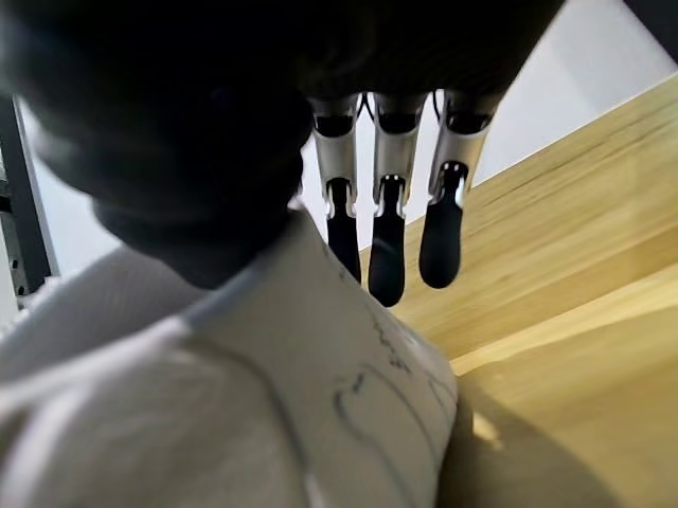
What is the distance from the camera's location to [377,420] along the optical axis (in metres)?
0.077

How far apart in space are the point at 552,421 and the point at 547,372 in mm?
28

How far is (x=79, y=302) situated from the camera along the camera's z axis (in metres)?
0.062

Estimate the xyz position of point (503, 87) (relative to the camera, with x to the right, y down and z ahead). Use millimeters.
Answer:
(43, -44, 80)

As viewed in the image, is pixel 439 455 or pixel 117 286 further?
pixel 439 455

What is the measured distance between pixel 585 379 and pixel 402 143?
10.1cm

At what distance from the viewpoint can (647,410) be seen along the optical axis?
0.270 ft

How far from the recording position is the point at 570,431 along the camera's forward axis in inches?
3.52

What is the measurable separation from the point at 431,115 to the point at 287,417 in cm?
26.5

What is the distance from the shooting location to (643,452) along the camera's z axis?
7.3 cm

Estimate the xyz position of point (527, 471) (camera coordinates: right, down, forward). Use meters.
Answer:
(0.052, 0.051, 0.085)

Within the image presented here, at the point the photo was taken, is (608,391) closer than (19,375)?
No

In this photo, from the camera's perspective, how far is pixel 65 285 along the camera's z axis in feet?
0.208

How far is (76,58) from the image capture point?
4.1 cm

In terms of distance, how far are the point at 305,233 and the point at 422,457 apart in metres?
0.068

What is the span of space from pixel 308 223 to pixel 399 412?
54 millimetres

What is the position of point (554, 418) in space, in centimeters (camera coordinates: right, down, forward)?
(6.7, 4.3, 9.7)

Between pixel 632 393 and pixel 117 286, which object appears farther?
pixel 632 393

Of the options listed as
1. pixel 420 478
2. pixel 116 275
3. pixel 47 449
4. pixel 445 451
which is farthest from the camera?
pixel 445 451

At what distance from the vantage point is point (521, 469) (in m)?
0.087

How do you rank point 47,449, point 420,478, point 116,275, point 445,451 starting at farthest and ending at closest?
point 445,451, point 420,478, point 116,275, point 47,449

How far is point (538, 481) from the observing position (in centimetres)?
8.1

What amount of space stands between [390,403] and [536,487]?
0.129 ft
